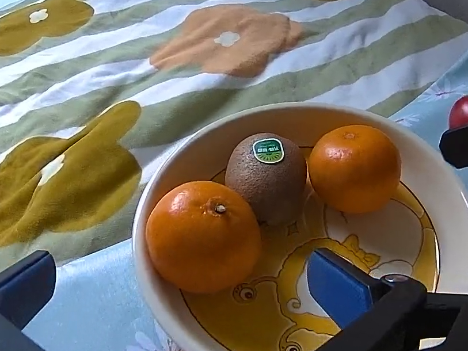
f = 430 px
### Plotting raw top-origin pixel (x, y) centers on a standard y-up chart, which point sits nearer the chart's top, the mandarin at (202,228) or the kiwi at (266,171)?
the mandarin

### Which of the mandarin at (202,228) or the kiwi at (266,171) would a wiper moving downward from the image's top border reach sooner?
the kiwi

